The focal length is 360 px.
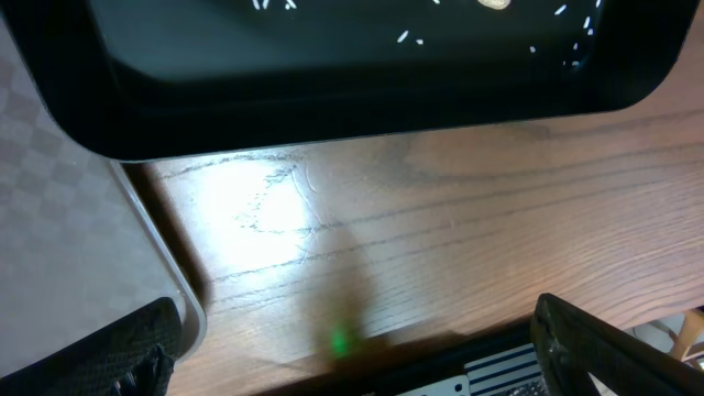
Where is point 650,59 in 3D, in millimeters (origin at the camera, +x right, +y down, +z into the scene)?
(147, -66, 172)

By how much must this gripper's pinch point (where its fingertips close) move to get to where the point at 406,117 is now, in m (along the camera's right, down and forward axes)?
(0.029, -0.074, 0.083)

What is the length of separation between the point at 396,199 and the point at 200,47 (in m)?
0.138

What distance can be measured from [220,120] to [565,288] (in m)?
0.304

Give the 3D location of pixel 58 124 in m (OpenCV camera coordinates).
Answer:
(-0.109, -0.027, 0.133)

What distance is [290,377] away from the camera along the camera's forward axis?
0.295 meters

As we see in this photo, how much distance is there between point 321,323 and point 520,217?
0.547 ft

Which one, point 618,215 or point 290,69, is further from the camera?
point 618,215

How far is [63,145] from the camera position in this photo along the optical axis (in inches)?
6.92

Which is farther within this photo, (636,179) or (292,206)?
(636,179)

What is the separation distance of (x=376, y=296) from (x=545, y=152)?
0.504 feet

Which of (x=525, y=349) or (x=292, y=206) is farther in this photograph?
(x=525, y=349)

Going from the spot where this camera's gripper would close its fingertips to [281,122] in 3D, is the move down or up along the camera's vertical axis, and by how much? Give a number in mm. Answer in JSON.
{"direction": "up", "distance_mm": 71}

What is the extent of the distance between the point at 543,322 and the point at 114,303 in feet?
0.801

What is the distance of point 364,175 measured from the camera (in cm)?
21.7

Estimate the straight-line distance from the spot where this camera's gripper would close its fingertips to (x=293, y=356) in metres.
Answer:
0.216

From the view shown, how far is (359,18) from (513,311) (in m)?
0.267

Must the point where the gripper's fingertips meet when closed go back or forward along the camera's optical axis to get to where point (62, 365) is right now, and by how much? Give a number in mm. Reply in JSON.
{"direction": "back", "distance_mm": 33}

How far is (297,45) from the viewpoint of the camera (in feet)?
0.567

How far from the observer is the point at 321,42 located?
174 mm

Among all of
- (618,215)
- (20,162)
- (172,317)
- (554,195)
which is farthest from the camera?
(618,215)

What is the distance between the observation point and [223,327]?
25.5cm

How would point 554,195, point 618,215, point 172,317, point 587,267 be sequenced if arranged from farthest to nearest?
point 587,267 → point 618,215 → point 554,195 → point 172,317

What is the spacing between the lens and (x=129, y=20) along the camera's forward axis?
0.156 metres

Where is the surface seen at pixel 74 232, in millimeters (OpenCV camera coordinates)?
(-154, 20, 198)

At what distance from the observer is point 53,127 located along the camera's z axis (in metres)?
0.171

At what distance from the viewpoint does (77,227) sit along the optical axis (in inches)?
7.77
